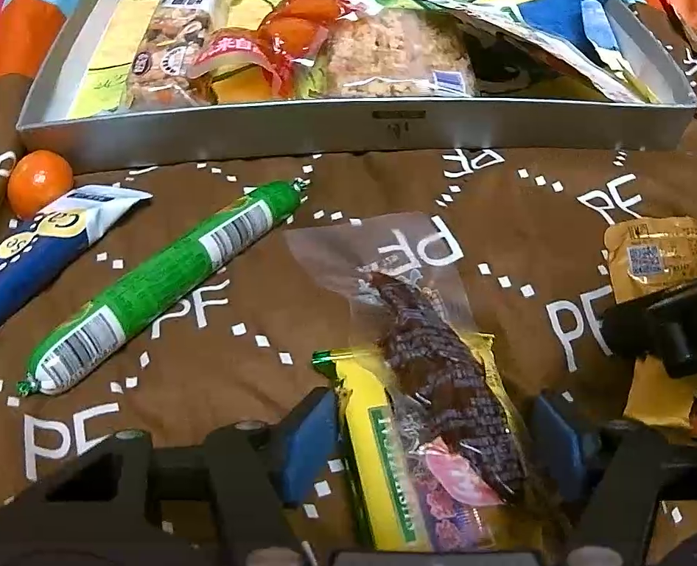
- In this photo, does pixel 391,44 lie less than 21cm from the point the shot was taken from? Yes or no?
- no
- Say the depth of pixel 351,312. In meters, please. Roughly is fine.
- 0.18m
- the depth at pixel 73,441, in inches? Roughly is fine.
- 6in
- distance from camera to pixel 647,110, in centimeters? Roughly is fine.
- 24cm
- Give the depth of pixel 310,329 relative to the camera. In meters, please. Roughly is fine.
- 0.18m
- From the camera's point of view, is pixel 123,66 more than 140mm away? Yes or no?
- yes
